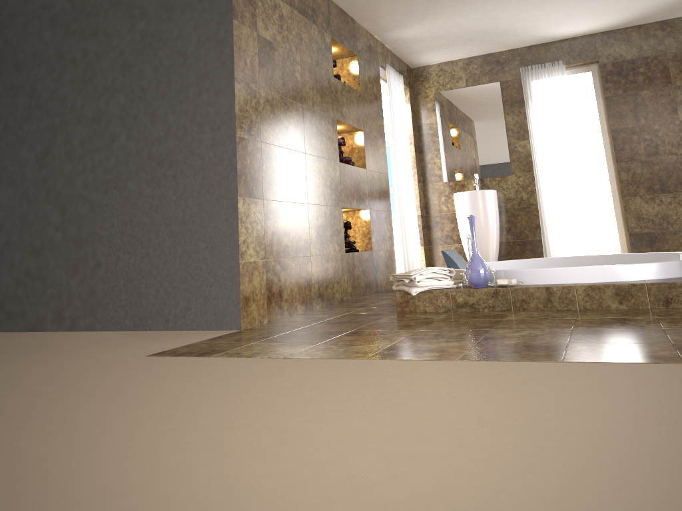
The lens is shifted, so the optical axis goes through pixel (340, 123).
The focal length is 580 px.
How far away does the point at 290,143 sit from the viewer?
3902 millimetres

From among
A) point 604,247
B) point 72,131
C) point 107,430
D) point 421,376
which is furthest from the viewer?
point 604,247

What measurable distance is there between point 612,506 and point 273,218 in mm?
2846

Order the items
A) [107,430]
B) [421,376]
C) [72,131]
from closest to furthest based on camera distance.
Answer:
[107,430] < [421,376] < [72,131]

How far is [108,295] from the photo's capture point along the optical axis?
351 cm

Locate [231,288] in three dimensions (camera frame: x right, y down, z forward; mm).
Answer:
(-601, 908, 3160)

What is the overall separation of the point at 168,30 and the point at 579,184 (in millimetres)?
4453

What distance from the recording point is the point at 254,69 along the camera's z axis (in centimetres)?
361

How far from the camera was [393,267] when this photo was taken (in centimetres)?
542

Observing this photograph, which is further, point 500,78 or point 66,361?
point 500,78

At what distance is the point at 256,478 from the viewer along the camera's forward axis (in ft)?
3.37

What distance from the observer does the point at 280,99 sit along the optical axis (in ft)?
12.7

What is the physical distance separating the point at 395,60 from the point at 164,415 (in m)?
5.32

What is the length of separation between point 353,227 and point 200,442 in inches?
153

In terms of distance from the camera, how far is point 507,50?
21.7 feet

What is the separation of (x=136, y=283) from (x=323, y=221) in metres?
1.35

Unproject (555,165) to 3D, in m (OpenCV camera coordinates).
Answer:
(2.31, 0.45, 6.18)

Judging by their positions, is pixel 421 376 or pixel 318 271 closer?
pixel 421 376

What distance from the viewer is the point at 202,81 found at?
349 cm

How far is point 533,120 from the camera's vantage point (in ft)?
20.8

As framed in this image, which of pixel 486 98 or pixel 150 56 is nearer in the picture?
pixel 150 56

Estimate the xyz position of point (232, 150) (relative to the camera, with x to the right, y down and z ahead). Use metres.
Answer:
(-0.63, 0.16, 3.31)

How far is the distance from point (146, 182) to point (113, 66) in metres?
0.85
